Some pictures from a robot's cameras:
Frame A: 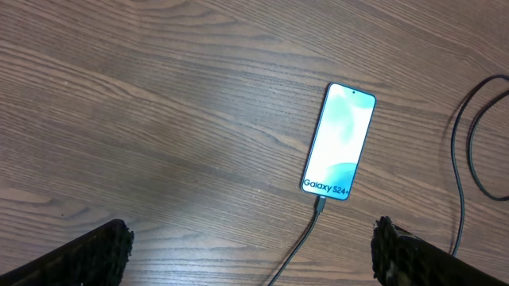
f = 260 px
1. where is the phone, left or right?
right
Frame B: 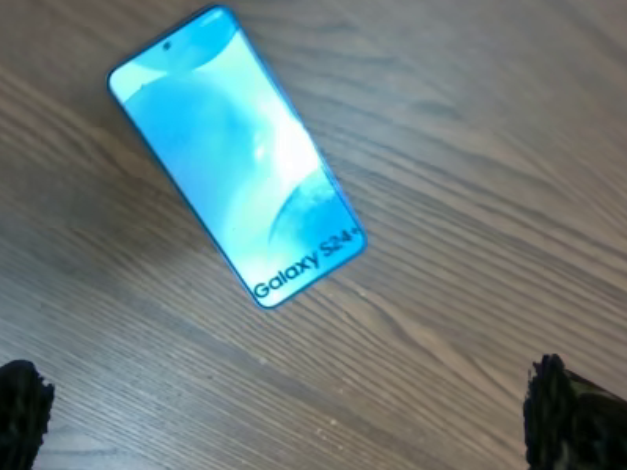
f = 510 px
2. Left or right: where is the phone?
left
